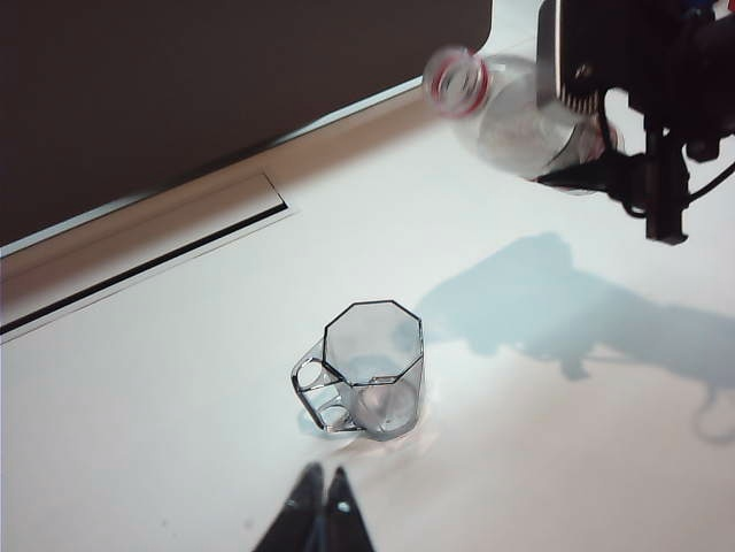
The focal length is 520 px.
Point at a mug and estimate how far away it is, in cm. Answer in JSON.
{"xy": [363, 388], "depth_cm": 37.5}
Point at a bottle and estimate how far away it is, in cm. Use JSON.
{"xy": [486, 94], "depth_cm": 29.2}
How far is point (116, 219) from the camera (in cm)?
70.2
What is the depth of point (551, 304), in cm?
52.5
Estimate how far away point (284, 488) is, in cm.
43.5
